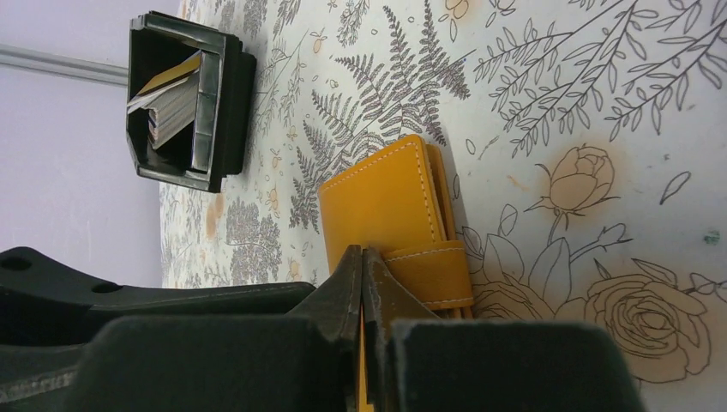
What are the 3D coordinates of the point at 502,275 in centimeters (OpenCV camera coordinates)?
(4.5, 2.1, 12.2)

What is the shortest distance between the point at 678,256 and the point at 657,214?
11 millimetres

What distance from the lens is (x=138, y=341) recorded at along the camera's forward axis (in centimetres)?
3.3

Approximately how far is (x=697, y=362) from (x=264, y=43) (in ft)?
0.998

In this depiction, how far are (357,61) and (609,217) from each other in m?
0.138

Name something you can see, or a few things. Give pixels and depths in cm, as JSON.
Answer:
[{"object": "card holder", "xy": [381, 202], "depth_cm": 14.6}]

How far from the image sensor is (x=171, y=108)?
336 millimetres

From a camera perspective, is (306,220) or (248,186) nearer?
(306,220)

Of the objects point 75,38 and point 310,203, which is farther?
point 75,38

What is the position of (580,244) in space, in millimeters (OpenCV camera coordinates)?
(59, 9, 102)

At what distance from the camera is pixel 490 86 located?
0.126 m

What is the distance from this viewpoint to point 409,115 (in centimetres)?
15.8

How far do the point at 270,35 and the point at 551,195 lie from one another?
248mm

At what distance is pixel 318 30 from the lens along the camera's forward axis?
22.0cm

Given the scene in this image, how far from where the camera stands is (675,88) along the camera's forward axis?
8.6cm

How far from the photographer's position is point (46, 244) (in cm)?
64.2

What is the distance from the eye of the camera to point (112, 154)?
2.364 ft

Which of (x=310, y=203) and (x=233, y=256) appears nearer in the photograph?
(x=310, y=203)
